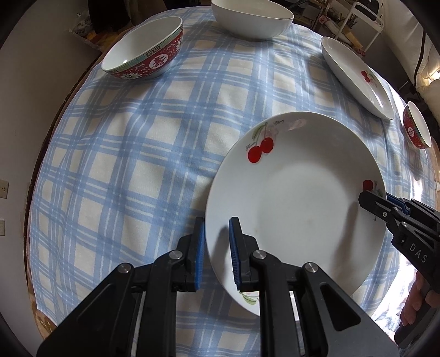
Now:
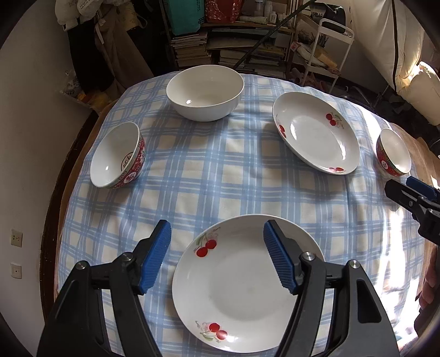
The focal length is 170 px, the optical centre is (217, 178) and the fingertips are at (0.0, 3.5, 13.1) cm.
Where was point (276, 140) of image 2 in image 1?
[323, 69]
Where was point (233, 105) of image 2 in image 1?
[279, 29]
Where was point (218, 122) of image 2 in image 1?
[262, 41]
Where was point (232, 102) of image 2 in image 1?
[281, 25]
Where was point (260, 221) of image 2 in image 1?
[326, 126]
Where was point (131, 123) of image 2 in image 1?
[170, 17]
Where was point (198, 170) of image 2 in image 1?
[247, 68]
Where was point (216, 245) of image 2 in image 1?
[273, 149]
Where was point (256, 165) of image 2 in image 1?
[308, 82]
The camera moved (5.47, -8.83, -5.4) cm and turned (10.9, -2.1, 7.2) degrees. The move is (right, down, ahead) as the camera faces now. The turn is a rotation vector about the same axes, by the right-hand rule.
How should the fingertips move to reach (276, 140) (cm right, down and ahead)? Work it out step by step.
In image 1: (323, 69)
Lens distortion: too large to triangulate
Depth by eye ≈ 26.2 cm
Right of the camera ≈ 9.7 cm
Down from the camera ≈ -6.2 cm
Offset = (right, down, depth) − fingertips = (9.7, -6.2, 26.2) − (0.0, 3.5, 13.1) = (9.7, -9.7, 13.1) cm
If I closed now, would that point be between the fingertips? no
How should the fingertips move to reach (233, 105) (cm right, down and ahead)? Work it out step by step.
In image 1: (279, 29)
Lens distortion: too large to triangulate
Depth by eye ≈ 25.7 cm
Right of the camera ≈ 2.6 cm
Down from the camera ≈ -12.0 cm
Offset = (right, down, depth) − fingertips = (2.6, -12.0, 25.7) − (0.0, 3.5, 13.1) = (2.6, -15.5, 12.6) cm
If I closed now, would that point be between the fingertips? no
